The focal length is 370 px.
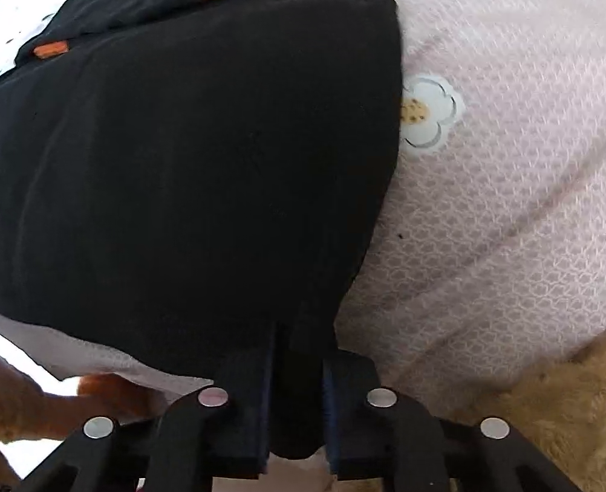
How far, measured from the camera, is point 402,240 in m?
0.12

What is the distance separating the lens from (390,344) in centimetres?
11.1

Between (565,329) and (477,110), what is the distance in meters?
0.08

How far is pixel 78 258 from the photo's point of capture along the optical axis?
0.15m

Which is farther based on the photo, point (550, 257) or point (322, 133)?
point (322, 133)

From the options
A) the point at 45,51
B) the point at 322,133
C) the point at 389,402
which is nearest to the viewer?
the point at 389,402

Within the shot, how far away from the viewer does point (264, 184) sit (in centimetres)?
12.4

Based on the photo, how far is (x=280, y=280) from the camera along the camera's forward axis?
11.9 cm

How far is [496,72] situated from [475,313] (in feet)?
0.31

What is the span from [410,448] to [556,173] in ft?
0.32

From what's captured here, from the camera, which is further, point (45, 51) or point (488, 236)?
point (45, 51)

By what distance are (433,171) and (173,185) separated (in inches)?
3.71

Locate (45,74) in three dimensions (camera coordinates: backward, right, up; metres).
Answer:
(-0.223, -0.208, 0.137)

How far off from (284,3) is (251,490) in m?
0.60

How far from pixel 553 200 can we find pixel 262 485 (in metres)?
0.56

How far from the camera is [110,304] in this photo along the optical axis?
0.475 ft

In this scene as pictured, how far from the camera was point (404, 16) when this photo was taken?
0.15 m

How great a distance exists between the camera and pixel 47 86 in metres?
0.21

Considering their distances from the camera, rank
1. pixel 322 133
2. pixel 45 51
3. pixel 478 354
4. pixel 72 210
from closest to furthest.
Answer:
pixel 478 354, pixel 322 133, pixel 72 210, pixel 45 51

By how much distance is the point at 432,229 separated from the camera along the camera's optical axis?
0.11 m

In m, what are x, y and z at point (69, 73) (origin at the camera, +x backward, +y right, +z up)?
(-0.207, -0.168, 0.123)

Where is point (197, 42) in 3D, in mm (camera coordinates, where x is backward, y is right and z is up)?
(-168, -55, 107)
